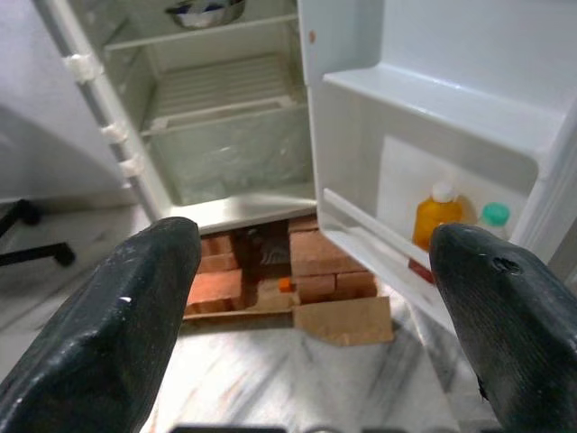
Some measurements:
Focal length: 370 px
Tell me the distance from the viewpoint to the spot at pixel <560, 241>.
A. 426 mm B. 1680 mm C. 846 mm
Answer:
A
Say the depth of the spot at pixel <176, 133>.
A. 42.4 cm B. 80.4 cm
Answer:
B
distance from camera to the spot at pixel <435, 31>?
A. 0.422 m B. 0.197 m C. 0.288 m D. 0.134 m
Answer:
A
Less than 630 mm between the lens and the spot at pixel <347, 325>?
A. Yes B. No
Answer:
B
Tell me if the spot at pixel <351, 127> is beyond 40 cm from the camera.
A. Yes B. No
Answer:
A
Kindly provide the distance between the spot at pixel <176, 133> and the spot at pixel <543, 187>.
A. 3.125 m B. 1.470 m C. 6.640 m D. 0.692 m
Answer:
D
